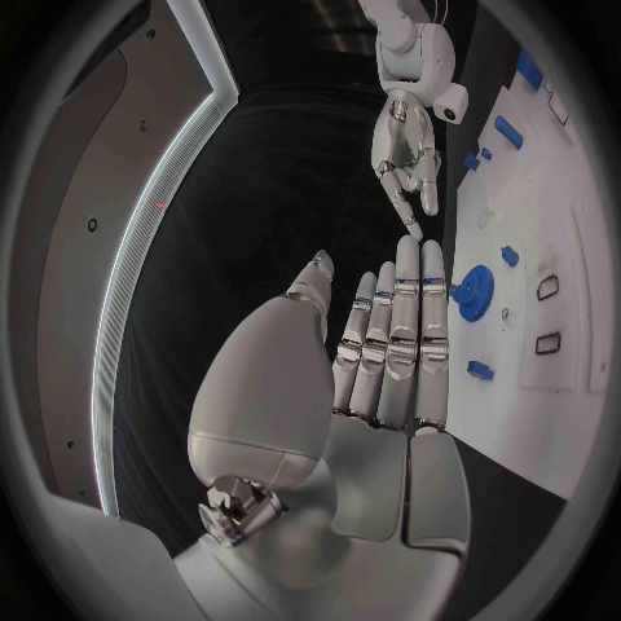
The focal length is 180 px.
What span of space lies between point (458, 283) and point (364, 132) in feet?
2.822

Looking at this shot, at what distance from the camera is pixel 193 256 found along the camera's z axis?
30.17 inches

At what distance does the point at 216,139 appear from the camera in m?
0.955

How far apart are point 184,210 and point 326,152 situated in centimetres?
89.7

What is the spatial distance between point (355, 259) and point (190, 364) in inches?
30.84

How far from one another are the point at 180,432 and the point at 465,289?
41.35 inches

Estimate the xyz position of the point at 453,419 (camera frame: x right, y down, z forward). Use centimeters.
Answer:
(16.2, 9.9, 15.1)

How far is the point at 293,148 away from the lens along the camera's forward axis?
30.22 inches

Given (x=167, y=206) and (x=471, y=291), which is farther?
(x=167, y=206)

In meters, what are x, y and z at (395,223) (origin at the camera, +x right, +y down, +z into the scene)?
(0.319, -0.282, 0.613)

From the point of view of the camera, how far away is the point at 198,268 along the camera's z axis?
0.745 metres

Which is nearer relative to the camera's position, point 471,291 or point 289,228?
point 471,291

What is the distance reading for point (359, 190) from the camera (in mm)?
660

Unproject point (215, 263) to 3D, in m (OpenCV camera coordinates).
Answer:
(-0.454, -0.184, 0.727)

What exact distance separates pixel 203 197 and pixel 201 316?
59.5cm

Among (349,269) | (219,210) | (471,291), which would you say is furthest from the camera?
(219,210)

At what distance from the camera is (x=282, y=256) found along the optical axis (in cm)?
67.1

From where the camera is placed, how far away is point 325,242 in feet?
2.140

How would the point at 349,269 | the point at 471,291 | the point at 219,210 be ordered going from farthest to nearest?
the point at 219,210 > the point at 349,269 > the point at 471,291

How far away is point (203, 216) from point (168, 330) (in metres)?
0.522

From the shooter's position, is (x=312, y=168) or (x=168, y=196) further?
(x=168, y=196)

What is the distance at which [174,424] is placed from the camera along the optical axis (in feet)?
2.068

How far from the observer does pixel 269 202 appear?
728 millimetres
